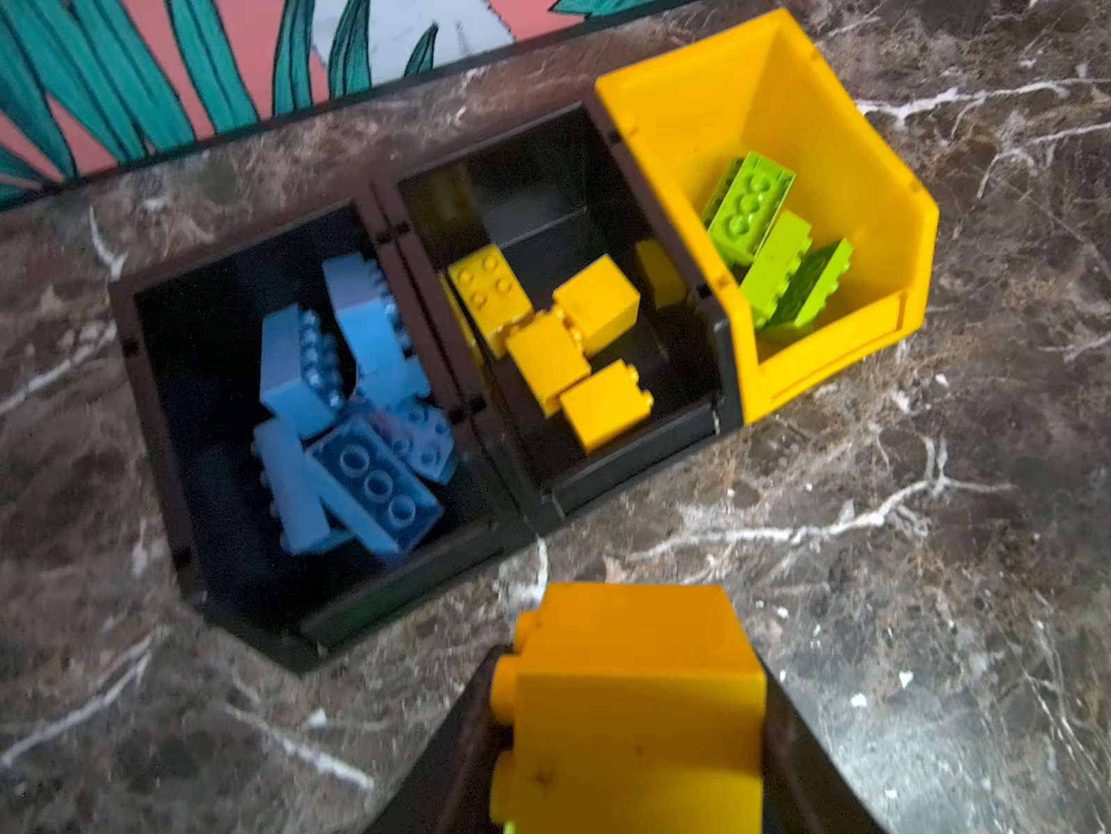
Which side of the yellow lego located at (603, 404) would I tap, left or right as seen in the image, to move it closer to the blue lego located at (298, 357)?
right
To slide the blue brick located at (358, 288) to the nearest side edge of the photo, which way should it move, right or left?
left
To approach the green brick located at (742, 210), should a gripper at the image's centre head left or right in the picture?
right
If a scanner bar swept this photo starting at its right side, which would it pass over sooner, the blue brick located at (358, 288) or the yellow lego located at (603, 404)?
the yellow lego
